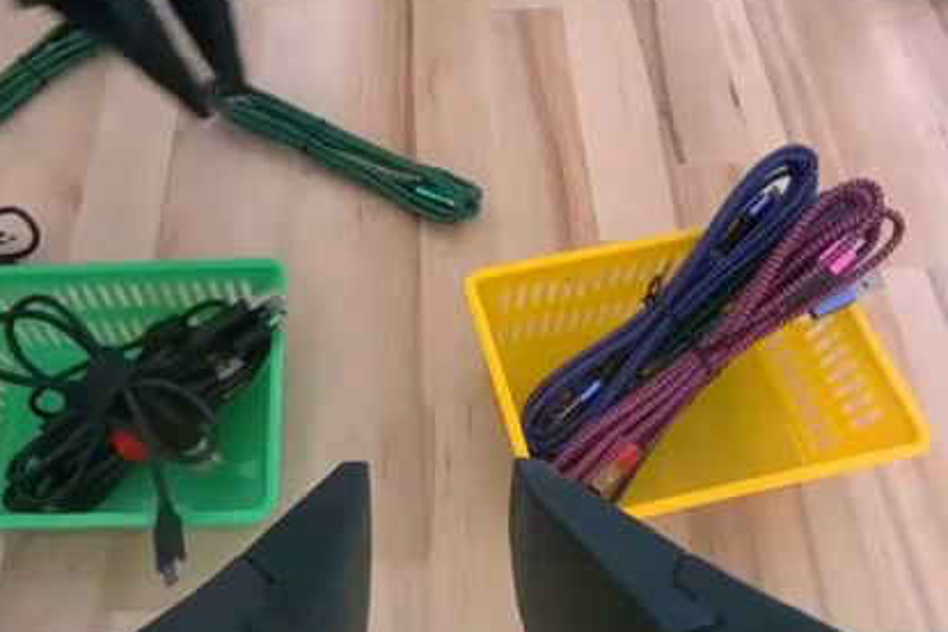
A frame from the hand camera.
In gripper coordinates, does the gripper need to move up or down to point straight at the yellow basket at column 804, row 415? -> Go down.
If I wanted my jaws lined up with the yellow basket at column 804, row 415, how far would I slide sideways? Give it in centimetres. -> About 17.8 centimetres right, I think.
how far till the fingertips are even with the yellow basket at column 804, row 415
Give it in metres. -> Approx. 0.201 metres.
